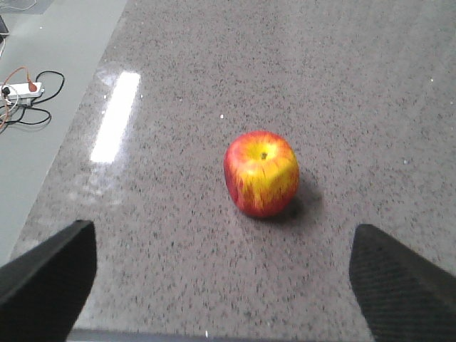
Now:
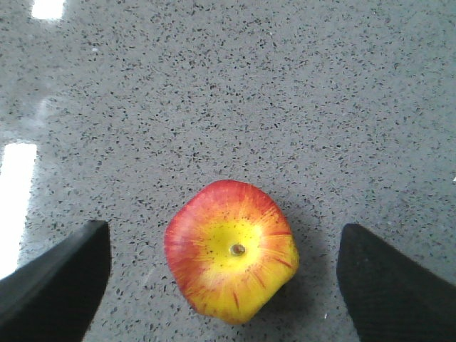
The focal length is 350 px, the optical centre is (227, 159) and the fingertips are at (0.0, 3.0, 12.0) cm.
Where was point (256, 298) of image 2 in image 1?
[274, 171]
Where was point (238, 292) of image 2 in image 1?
[264, 168]
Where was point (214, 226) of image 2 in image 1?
[251, 145]
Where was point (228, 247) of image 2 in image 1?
[259, 153]
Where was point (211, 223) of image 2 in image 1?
[250, 144]
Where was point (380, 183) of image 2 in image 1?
[355, 162]
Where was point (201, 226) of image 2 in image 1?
[244, 145]
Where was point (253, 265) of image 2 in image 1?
[272, 158]
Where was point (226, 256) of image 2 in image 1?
[257, 158]
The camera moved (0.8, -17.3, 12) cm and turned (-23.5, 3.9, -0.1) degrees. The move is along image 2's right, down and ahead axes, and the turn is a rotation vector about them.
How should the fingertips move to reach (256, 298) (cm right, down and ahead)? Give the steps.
Match in image 1: (274, 171)
Lens distortion: small
Corrected for the turn = (274, 171) rotated by (23.5, -3.9, 0.1) degrees = (252, 21)
Shift in y = 21 - 298 = -277 px
Pixels from centre = 21 - 159 = -138 px
Depth = (focal length * move down - pixels from centre * move ahead) / shift = (350 * (-17.3) - (-138) * 12) / (-277) = (-6055 - (-1656)) / (-277) = -4399 / (-277) = 15.9 cm
Right of the camera = (x - centre x) * depth / focal length = (256 - 227) * 15.9 / 350 = 1.3 cm
Down from the camera = (y - centre y) * depth / focal length = (298 - 159) * 15.9 / 350 = 6.3 cm
From the fingertips = (right, down, depth) - fingertips = (1.3, 6.3, 15.9) - (0.0, 3.0, 12.0) = (1.3, 3.3, 3.9) cm
Is that point where the fingertips would close? no
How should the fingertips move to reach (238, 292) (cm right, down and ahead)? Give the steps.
Match in image 1: (264, 168)
Lens distortion: small
Corrected for the turn = (264, 168) rotated by (23.5, -3.9, 0.1) degrees = (242, 18)
Shift in y = 18 - 292 = -274 px
Pixels from centre = 18 - 159 = -141 px
Depth = (focal length * move down - pixels from centre * move ahead) / shift = (350 * (-17.3) - (-141) * 12) / (-274) = (-6055 - (-1692)) / (-274) = -4363 / (-274) = 15.9 cm
Right of the camera = (x - centre x) * depth / focal length = (238 - 227) * 15.9 / 350 = 0.5 cm
Down from the camera = (y - centre y) * depth / focal length = (292 - 159) * 15.9 / 350 = 6.0 cm
From the fingertips = (right, down, depth) - fingertips = (0.5, 6.0, 15.9) - (0.0, 3.0, 12.0) = (0.5, 3.0, 3.9) cm
Is that point where the fingertips would close? no
